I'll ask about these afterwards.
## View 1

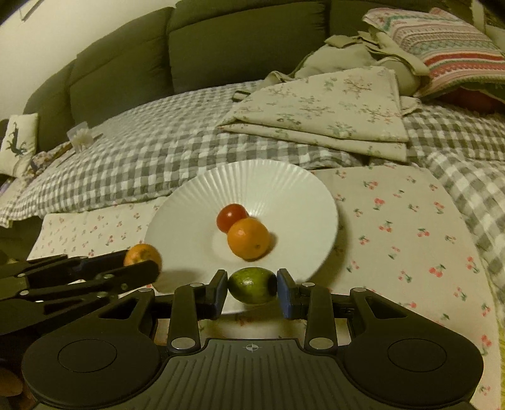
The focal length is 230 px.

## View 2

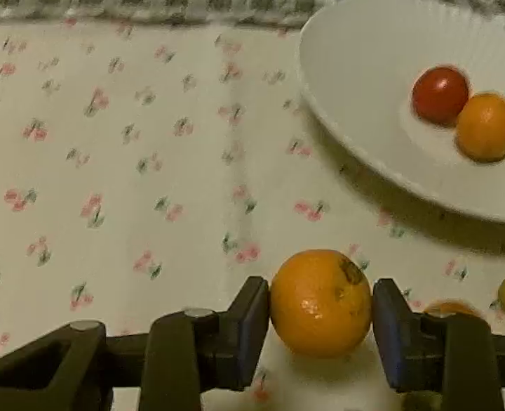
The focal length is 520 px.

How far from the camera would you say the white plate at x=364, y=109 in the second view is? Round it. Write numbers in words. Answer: Thirty centimetres.
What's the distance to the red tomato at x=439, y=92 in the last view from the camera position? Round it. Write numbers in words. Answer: Thirty centimetres.
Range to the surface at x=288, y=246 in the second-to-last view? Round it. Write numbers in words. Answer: Twenty-four centimetres.
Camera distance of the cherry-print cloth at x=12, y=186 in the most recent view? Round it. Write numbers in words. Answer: Twenty-five centimetres.
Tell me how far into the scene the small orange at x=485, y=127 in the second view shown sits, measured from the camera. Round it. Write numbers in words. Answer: Twenty-eight centimetres.
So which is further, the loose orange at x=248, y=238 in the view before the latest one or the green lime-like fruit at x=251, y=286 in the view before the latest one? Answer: The loose orange.
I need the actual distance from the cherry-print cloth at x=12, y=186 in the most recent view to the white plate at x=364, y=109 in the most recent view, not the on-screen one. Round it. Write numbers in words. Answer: Twenty centimetres.
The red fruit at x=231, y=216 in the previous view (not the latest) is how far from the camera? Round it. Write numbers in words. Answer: Twenty-six centimetres.
